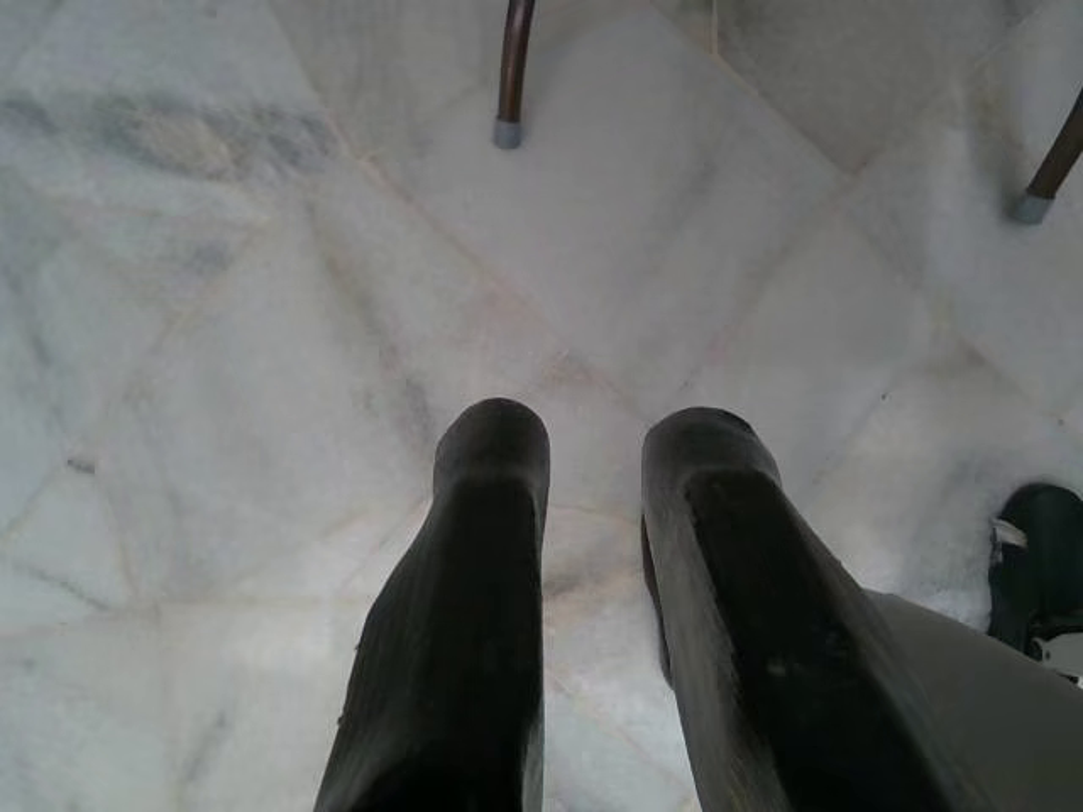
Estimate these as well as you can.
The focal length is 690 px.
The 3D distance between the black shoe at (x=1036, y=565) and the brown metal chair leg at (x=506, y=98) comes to 23 inches.
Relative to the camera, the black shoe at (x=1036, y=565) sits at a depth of 23 inches.
